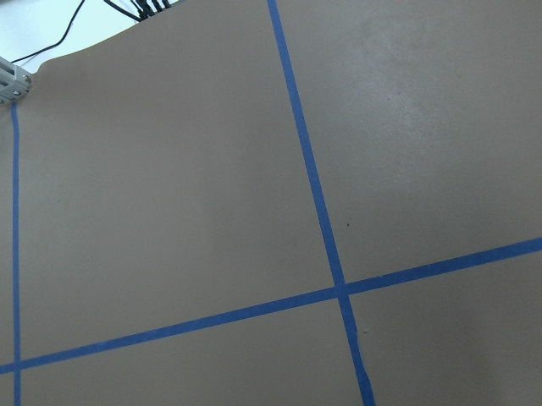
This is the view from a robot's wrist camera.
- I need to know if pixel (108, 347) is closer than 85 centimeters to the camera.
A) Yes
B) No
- A
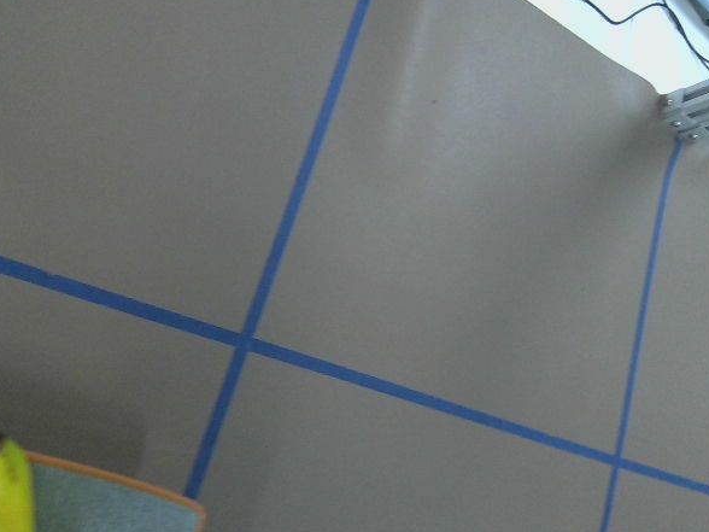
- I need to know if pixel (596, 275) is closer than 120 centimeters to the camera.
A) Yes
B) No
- A
